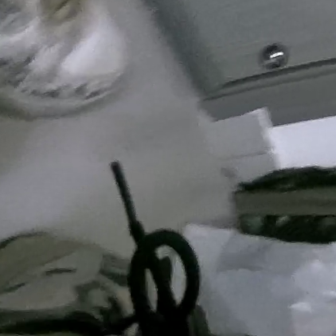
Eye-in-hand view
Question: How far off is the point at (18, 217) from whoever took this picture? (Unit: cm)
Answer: 25.6 centimetres or so.

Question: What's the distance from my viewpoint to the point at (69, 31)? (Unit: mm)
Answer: 235 millimetres.

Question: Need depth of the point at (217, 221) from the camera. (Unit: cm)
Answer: I'd estimate 53.0 centimetres.

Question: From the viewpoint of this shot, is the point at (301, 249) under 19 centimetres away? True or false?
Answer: false

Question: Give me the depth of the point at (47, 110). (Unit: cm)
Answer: The camera is 27.4 centimetres from the point at (47, 110).

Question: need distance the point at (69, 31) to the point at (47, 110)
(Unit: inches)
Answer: Looks like 2.4 inches.

